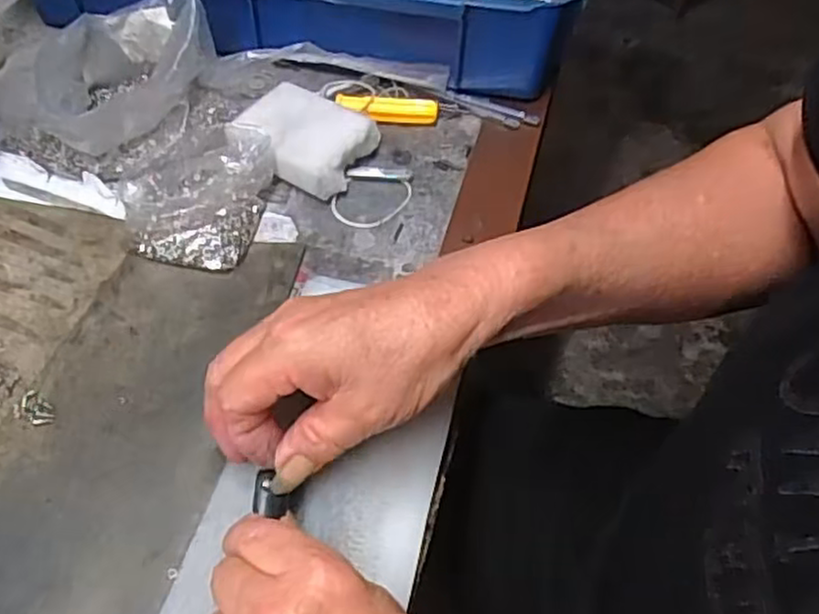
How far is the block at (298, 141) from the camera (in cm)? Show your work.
Endpoints: (243, 111), (346, 189)
Physical size ≈ 8.3 cm
Size in the image = √((346 − 243)² + (189 − 111)²) = 129 px
Focal length ≈ 730 px
Distance from the camera = focal length × physical size / size in the image = 730 × 8.3 / 129 = 47.0 cm
